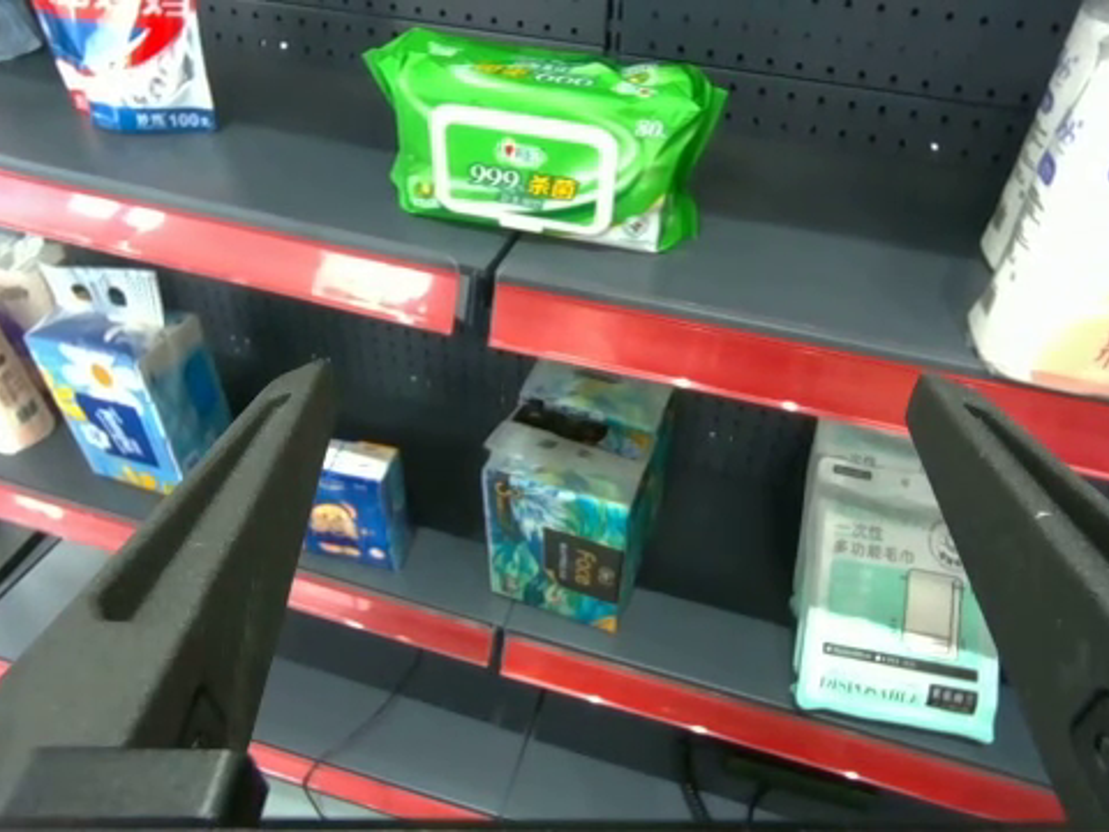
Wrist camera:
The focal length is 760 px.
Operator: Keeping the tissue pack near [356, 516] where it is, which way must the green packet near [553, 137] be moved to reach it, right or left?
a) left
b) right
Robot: a) left
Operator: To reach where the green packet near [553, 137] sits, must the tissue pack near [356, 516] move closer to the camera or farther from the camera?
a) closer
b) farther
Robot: a) closer
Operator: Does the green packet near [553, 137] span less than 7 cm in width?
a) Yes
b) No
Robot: b) No
